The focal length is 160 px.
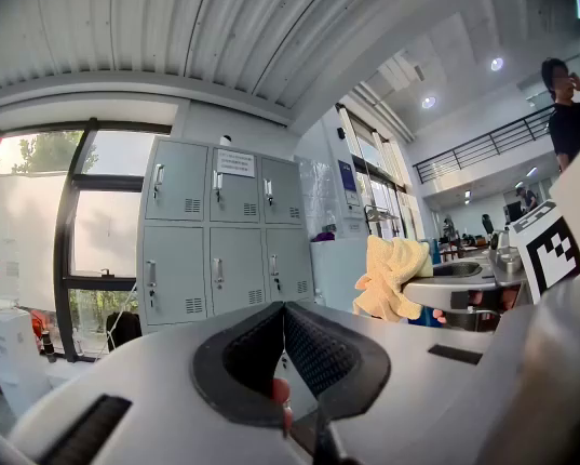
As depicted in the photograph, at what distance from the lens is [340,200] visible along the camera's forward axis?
2048 millimetres

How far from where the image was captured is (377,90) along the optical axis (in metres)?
3.596

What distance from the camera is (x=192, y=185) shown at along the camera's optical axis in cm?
68.9

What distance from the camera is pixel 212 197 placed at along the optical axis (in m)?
0.735

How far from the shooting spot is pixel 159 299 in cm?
53.3

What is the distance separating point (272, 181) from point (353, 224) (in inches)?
59.87

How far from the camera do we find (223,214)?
29.65 inches

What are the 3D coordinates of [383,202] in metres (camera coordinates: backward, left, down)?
(-3.628, -2.277, -0.694)

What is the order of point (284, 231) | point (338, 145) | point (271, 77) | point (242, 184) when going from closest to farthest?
point (242, 184), point (284, 231), point (271, 77), point (338, 145)

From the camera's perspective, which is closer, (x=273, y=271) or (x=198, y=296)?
(x=198, y=296)

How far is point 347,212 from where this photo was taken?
2.076 m

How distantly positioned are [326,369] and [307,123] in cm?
216.4

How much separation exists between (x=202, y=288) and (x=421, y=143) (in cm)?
850.3

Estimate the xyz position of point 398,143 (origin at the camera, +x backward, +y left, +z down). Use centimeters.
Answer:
(-537.1, -438.1, -349.3)

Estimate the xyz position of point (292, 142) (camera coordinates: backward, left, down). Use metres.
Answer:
(-1.816, -0.036, -1.098)

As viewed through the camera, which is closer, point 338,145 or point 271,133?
point 271,133

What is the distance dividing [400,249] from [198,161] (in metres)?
0.897

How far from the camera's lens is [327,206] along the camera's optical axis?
4.232 ft

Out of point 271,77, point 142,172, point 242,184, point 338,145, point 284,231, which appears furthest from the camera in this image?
point 338,145

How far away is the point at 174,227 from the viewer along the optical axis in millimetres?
617

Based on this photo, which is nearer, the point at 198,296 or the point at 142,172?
the point at 198,296

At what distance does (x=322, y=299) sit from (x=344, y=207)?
1429mm

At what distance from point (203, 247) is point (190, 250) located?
5.9cm
